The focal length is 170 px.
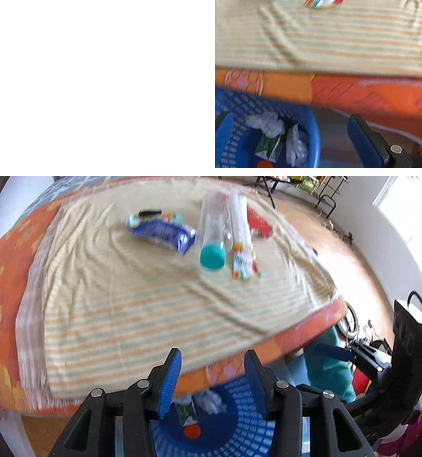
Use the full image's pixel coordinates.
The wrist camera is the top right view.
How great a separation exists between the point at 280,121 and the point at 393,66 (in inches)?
11.78

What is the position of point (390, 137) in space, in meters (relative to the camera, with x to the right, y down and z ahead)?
(0.192, 0.141, 0.397)

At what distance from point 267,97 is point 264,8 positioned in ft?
0.421

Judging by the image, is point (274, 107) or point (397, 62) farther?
point (274, 107)

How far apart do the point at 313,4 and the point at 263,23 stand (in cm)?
7.0

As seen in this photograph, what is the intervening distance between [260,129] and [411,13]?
0.411m

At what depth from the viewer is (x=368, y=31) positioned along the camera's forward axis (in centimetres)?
17.9

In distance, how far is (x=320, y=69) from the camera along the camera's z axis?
6.54 inches

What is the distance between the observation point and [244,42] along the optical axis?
0.636 ft

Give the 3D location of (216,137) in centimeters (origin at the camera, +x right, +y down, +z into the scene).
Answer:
(-5.6, 3.2, 7.8)

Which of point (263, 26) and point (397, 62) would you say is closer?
point (397, 62)

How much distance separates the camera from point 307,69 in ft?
0.552

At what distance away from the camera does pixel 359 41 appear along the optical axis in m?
0.175

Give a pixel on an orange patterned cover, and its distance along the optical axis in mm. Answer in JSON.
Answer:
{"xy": [369, 91], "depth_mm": 157}

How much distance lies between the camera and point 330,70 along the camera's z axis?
16.5 centimetres

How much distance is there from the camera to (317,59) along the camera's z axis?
17.0cm

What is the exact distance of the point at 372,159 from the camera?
0.079 meters

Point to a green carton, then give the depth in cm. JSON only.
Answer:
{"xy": [269, 146], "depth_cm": 37.4}

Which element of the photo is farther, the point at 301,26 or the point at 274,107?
the point at 274,107
